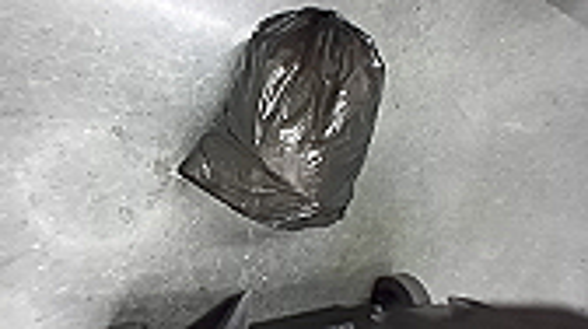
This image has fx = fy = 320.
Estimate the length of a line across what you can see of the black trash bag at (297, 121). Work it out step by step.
True size ≈ 32.1 cm
Edge pixels: (249, 214), (349, 25)
Apparent size = √((349 − 249)² + (214 − 25)²) = 214 px
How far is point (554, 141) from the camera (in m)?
1.11
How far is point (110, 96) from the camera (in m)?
0.52
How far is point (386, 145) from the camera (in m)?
0.78
